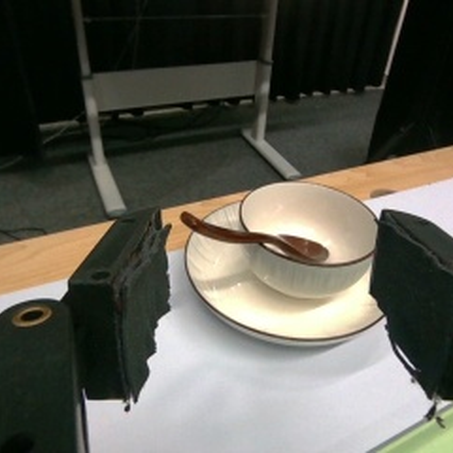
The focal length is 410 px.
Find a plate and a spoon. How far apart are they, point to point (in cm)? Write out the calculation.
Plate: at (285, 319), depth ≈ 32.5 cm
Spoon: at (285, 244), depth ≈ 31.7 cm
Gap across the image ≈ 6.0 cm
Depth gap = 32.5 - 31.7 = 0.8 cm
Total distance = sqrt(gap across the image^2 + depth gap^2) = sqrt(6.0^2 + 0.8^2) = 6.1 cm
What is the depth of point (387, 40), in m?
2.518
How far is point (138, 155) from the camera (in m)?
1.872
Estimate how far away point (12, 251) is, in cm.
41.3
